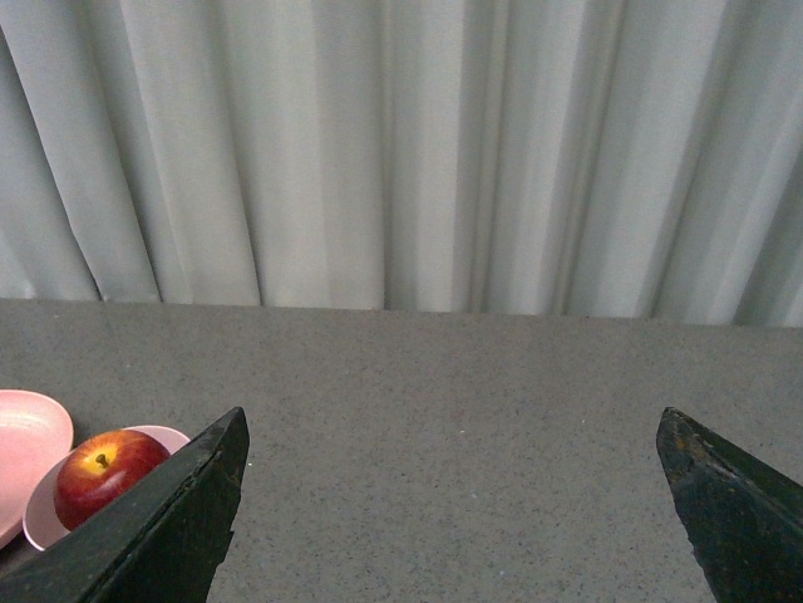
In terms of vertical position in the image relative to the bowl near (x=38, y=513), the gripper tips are further up.
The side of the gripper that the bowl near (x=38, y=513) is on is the left.
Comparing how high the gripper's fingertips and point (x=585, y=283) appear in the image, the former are lower.
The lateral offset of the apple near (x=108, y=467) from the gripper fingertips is 21 centimeters left.
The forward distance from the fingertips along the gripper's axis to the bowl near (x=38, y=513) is 17 centimeters.
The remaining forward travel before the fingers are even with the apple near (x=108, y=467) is 17 centimeters.
